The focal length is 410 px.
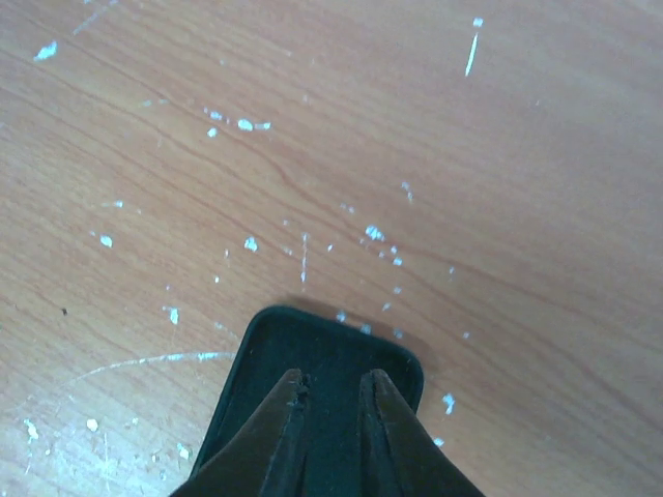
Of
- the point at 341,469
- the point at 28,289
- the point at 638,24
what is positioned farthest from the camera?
the point at 638,24

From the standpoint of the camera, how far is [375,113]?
7.76 inches

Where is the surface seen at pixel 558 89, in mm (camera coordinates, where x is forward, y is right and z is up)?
(198, 113, 78)

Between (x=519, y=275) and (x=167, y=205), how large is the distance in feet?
0.539

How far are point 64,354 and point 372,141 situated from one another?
0.169 metres

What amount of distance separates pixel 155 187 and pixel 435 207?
0.132 m

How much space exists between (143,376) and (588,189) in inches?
8.58

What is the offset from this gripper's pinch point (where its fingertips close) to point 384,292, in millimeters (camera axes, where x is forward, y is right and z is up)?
(84, 22, 12)

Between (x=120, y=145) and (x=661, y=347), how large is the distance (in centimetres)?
26.3

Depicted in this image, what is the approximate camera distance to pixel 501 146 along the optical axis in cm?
19.2

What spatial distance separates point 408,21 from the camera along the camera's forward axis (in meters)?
0.207

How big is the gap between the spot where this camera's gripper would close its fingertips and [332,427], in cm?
8.0

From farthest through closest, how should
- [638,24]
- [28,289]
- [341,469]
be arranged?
[638,24], [28,289], [341,469]

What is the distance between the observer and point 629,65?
0.200 m

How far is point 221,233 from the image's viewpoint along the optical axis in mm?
186

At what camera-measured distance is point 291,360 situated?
0.559 ft

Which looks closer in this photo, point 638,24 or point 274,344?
point 274,344

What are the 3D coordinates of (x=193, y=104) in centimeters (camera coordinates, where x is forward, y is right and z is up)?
(20.0, -6.8, 7.1)

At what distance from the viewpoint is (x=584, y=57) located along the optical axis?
0.201 m

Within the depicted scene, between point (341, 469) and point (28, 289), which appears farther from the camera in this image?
point (28, 289)

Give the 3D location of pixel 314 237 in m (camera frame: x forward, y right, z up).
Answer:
(0.185, -0.008, 0.004)

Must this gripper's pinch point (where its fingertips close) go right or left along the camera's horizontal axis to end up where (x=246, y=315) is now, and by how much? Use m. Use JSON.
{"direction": "left", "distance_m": 0.039}

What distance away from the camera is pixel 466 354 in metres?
0.174

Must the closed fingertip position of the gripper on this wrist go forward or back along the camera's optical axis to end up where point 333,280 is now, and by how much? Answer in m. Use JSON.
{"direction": "forward", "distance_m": 0.085}

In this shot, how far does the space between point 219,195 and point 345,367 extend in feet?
0.318

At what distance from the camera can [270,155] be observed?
0.194 m
